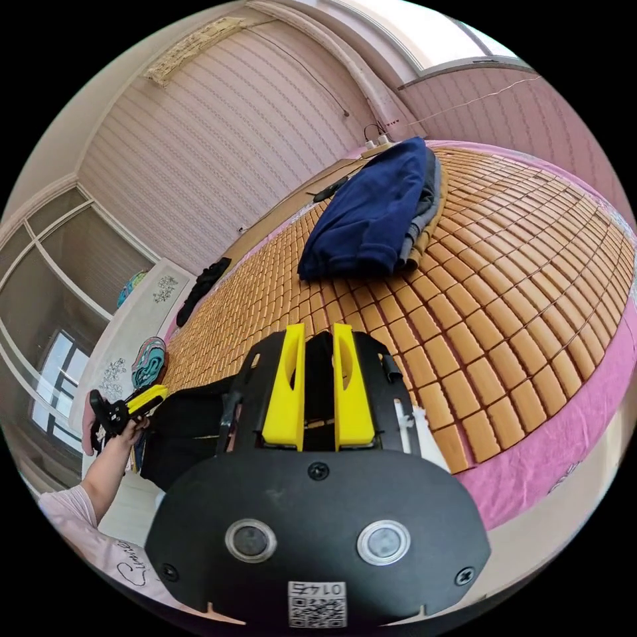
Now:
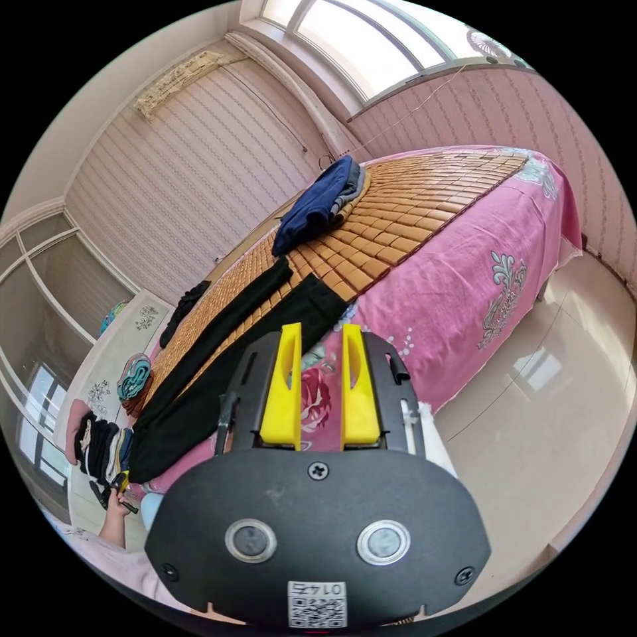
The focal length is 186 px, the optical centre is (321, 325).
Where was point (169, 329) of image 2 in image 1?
[186, 308]
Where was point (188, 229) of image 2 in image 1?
[210, 197]
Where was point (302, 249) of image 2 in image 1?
[342, 294]
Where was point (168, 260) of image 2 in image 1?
[188, 229]
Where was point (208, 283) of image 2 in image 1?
[229, 261]
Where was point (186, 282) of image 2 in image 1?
[208, 252]
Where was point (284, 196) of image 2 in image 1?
[320, 164]
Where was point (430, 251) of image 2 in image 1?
[526, 459]
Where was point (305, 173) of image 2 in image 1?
[345, 140]
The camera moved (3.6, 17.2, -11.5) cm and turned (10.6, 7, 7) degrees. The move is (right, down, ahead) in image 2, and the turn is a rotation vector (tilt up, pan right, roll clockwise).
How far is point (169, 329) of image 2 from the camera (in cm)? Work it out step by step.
In image 1: (186, 308)
Lens distortion: too large to triangulate
Estimated depth ≈ 108.6 cm
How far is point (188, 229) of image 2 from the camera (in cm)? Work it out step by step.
In image 1: (210, 197)
Lens distortion: too large to triangulate
Estimated depth ≈ 147.1 cm
